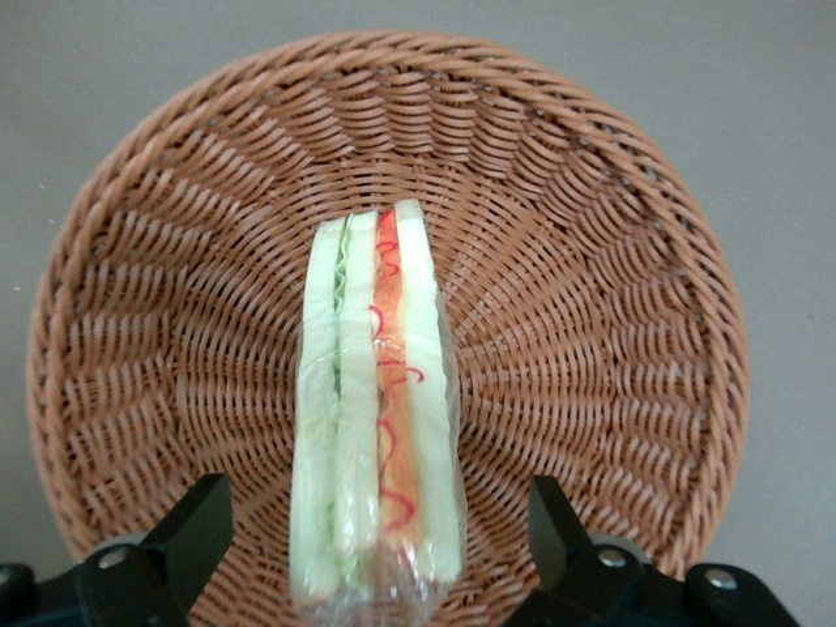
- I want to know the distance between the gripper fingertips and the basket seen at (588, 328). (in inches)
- From the end effector fingertips to the basket seen at (588, 328) it is 5.2 inches.
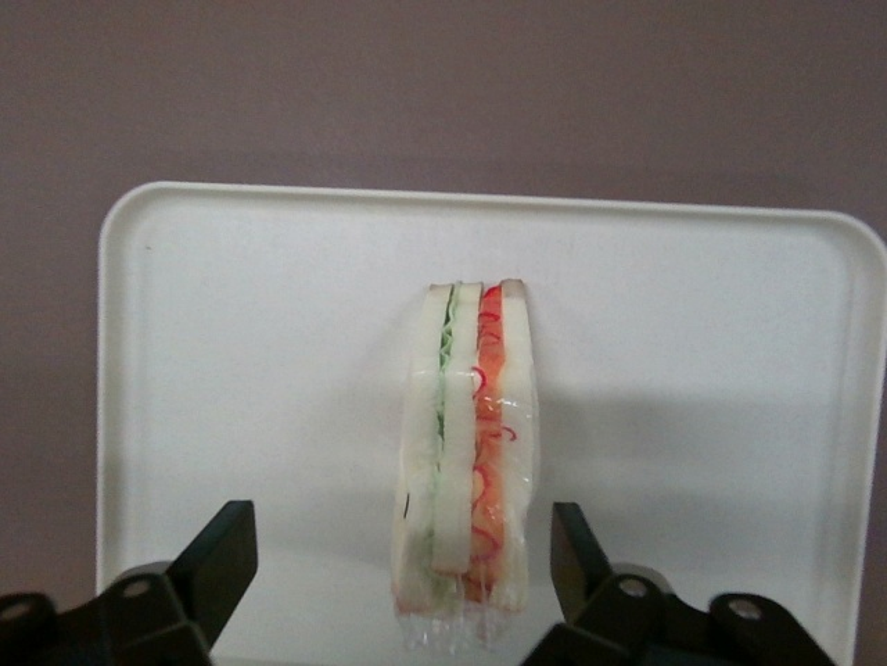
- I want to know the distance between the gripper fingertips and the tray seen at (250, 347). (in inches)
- From the end effector fingertips to the tray seen at (250, 347) it is 5.7 inches.
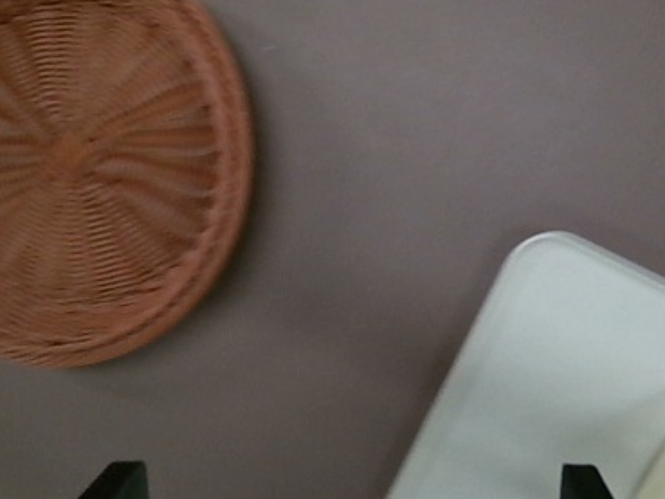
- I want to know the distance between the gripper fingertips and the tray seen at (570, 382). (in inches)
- From the end effector fingertips to the tray seen at (570, 382) it is 14.1 inches.
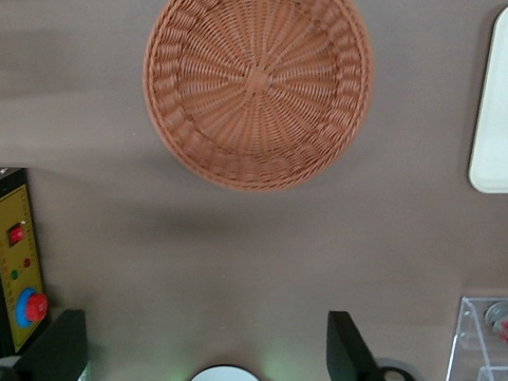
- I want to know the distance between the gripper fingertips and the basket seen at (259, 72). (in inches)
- From the end effector fingertips to the basket seen at (259, 72) it is 17.6 inches.
